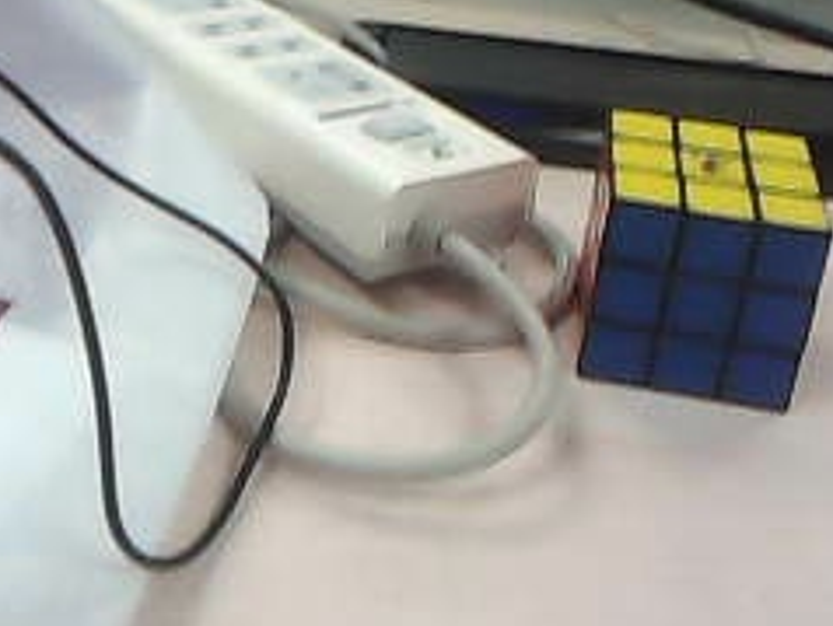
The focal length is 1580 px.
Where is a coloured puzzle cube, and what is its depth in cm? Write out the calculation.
Position in the image: (708, 229)
Edges: (682, 390), (729, 128)
Span in the image = sqrt((729 - 682)^2 + (390 - 128)^2) = 266 px
Real span: about 7.6 cm
Distance from the camera = focal length * real span / span in the image = 1580 * 7.6 / 266 = 45.1 cm
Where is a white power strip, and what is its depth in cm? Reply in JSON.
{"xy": [358, 159], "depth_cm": 45.4}
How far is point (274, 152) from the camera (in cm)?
47.8
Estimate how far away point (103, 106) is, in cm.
44.7
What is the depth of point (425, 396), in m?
0.42
